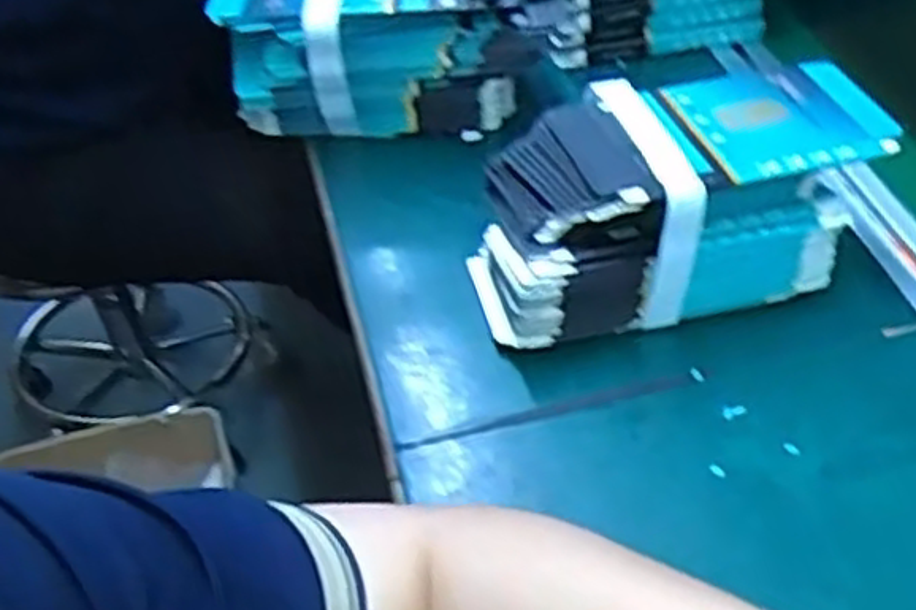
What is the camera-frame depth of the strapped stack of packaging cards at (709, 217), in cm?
55.7
